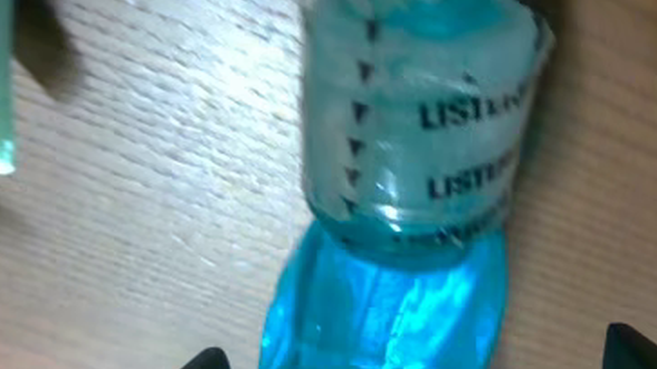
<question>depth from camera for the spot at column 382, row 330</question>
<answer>9.9 centimetres</answer>
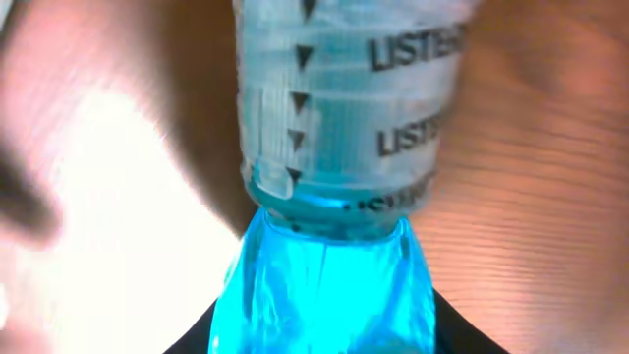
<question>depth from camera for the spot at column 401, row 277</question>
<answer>6.6 centimetres</answer>
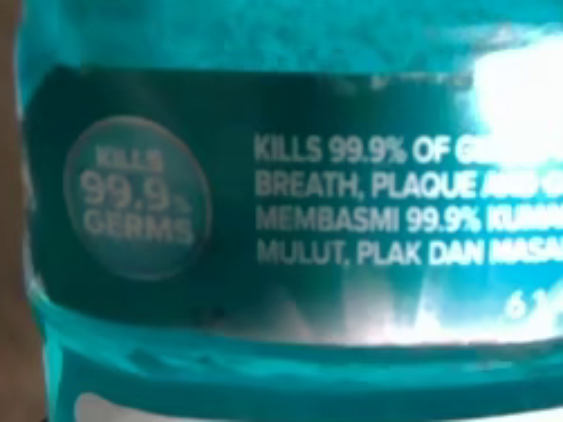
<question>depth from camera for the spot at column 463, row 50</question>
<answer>5.2 centimetres</answer>
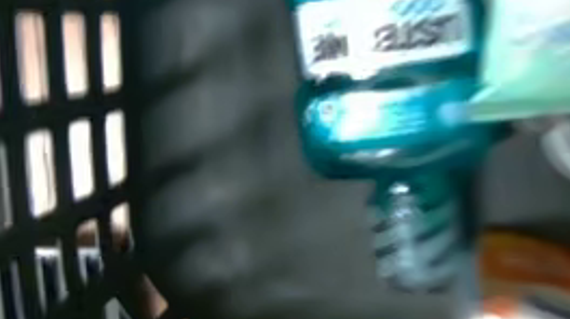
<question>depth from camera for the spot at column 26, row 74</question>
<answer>22.0 centimetres</answer>
